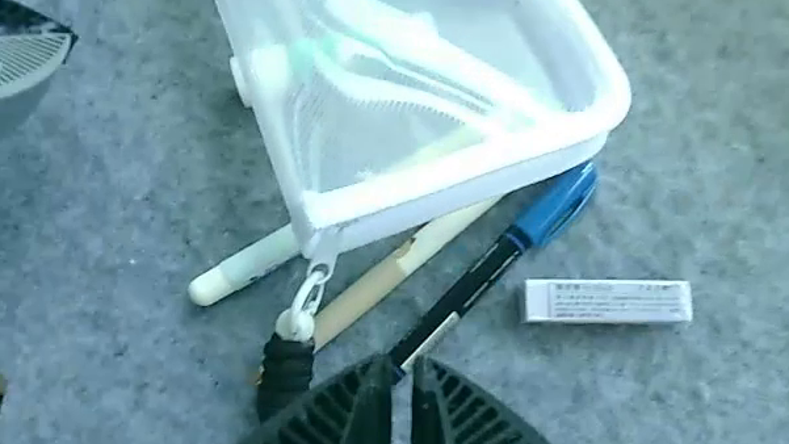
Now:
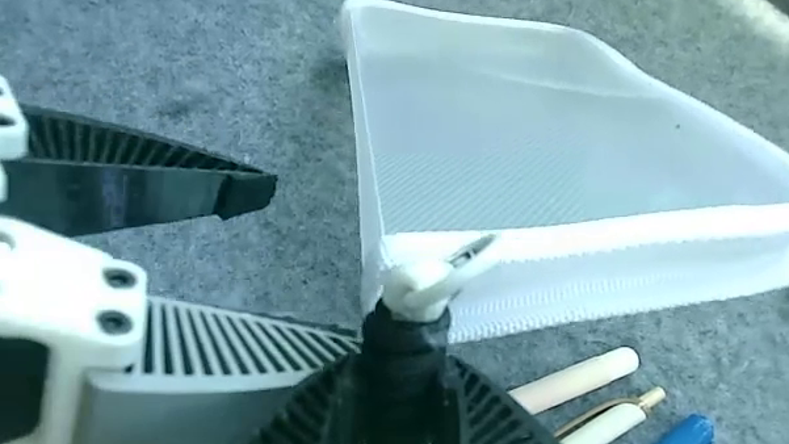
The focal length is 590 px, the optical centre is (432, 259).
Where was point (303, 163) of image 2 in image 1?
out of view
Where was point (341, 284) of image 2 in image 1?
[196, 92]
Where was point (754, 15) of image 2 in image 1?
out of view
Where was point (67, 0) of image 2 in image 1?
out of view
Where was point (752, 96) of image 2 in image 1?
out of view
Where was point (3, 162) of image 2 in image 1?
out of view
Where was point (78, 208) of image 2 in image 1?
out of view
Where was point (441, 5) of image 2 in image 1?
out of view
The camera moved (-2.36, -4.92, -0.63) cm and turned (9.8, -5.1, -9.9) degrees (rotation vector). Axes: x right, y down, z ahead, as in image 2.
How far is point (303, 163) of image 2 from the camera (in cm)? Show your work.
Same point in image 1: out of view, so can't triangulate
Estimated depth ≈ 28.5 cm
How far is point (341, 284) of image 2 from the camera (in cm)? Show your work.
Same point in image 1: (196, 92)
Lens distortion: small
With the camera's turn undone = (196, 92) rotated by (-9.8, 5.1, 9.9) degrees = (284, 169)
Disparity in y = 169 - 284 = -115 px
Pixels from centre = 169 - 259 = -90 px
Depth = (focal length × move down - pixels from centre × move ahead) / disparity = (590 × (-4.92) - (-90) × (-0.63)) / (-115) = (-2902.8 - 56.7) / (-115) = -2959.5 / (-115) = 25.7 cm
